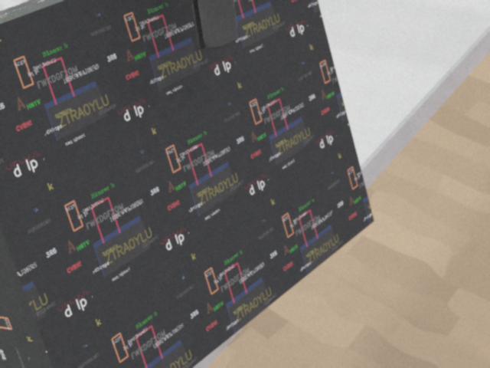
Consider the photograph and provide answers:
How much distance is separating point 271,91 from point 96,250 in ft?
0.42

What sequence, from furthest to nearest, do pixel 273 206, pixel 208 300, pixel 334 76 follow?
pixel 334 76, pixel 273 206, pixel 208 300

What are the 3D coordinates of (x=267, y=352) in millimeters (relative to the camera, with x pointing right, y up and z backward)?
(29, -218, -1302)

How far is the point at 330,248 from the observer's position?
516 mm

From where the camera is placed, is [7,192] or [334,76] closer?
[7,192]

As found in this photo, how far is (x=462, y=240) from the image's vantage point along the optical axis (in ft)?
4.72

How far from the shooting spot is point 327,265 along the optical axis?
4.607ft

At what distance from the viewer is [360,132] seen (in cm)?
65.4

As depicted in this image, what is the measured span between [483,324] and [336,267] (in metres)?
0.21

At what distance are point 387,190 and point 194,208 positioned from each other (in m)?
1.09

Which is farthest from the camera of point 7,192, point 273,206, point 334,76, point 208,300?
point 334,76

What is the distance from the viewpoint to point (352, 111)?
66.8 cm

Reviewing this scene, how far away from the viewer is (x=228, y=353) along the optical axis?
130.0 centimetres

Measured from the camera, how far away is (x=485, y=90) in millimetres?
1671

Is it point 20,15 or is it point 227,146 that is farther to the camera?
point 227,146

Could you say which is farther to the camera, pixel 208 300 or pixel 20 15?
pixel 208 300

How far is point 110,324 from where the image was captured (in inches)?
15.98

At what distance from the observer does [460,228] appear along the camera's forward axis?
1455 mm

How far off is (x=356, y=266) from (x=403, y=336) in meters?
0.13

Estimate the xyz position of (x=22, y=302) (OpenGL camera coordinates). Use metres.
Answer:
(-0.084, -0.045, -0.380)

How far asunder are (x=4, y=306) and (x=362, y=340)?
0.97m

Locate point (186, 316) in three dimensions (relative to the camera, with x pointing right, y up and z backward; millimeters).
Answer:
(-25, -58, -438)

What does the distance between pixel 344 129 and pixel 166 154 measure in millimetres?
129
